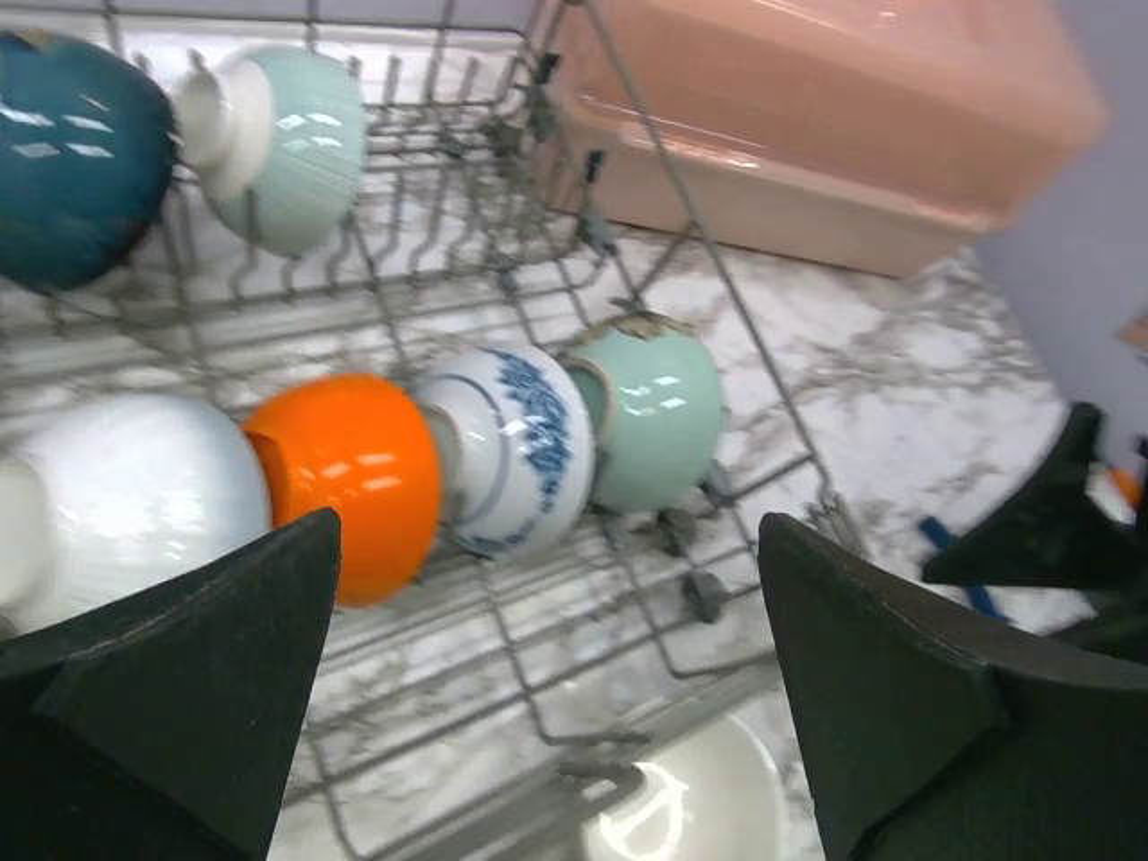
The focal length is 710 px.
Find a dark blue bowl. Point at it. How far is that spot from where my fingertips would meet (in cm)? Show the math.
Where the fingertips would meet: pixel (547, 528), depth ≈ 14.9 cm
Dark blue bowl: pixel (63, 151), depth ≈ 29.4 cm
Forward = object depth − fingertip depth = 29.4 − 14.9 = 14.5 cm
Right of the fingertips ≈ -21.2 cm
Down from the fingertips ≈ -14.1 cm
Total distance = √(forward² + right² + down²) = √(14.5² + (-21.2)² + (-14.1)²) = 29.3 cm
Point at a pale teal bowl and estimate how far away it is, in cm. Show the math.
Pixel: (289, 135)
Edge pixels: (185, 164), (366, 139)
Apparent span = √((366 − 185)² + (164 − 139)²) = 183 px
Physical span ≈ 8.9 cm
Distance from the camera = focal length × physical span ÷ apparent span = 710 × 8.9 ÷ 183 = 34.5 cm
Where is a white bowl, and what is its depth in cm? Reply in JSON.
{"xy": [126, 494], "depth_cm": 25.2}
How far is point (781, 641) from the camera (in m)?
0.133
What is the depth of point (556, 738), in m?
0.403
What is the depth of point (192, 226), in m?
0.456
